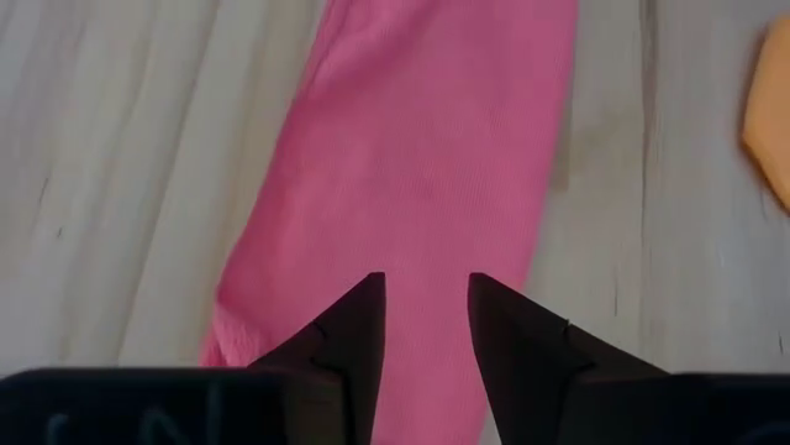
how far do the fingers have to go forward to get to the pink cloth seen at <404, 190>
A: 0.104m B: 0.074m C: 0.037m D: 0.053m
Answer: A
What planar move lines the claw up with the pink cloth seen at <404, 190>, no forward motion?
Answer: Left by 0.007m, up by 0.002m.
